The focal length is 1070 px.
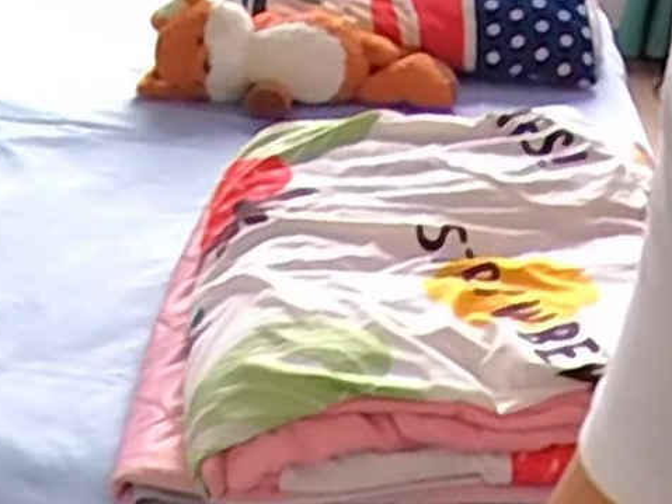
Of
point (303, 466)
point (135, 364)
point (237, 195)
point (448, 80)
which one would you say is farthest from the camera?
point (448, 80)

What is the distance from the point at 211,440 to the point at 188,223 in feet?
1.575

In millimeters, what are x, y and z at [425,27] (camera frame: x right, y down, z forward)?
(142, -355, 1682)

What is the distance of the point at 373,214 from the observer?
1.082 metres

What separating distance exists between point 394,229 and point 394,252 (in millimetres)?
31

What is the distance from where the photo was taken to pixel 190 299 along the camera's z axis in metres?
1.047

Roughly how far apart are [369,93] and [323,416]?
831 millimetres

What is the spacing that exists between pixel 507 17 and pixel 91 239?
0.797 metres

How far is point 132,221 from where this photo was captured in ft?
4.124

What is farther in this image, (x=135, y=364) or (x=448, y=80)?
(x=448, y=80)

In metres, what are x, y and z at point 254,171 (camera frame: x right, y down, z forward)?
(-0.089, -0.087, 1.162)

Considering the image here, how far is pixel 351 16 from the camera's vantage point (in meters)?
1.601

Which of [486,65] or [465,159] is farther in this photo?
[486,65]

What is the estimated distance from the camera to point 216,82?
1.503 metres

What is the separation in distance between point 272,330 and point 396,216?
0.256 meters

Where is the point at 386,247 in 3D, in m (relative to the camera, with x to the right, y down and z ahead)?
(0.049, -0.004, 1.047)

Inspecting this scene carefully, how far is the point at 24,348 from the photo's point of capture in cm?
103.7

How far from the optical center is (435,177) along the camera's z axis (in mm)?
1149

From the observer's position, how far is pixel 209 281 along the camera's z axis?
1025mm

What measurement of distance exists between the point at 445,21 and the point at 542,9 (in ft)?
0.509

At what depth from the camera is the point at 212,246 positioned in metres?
1.094

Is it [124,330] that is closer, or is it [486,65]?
[124,330]

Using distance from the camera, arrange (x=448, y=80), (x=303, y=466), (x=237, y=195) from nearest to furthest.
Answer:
(x=303, y=466) < (x=237, y=195) < (x=448, y=80)
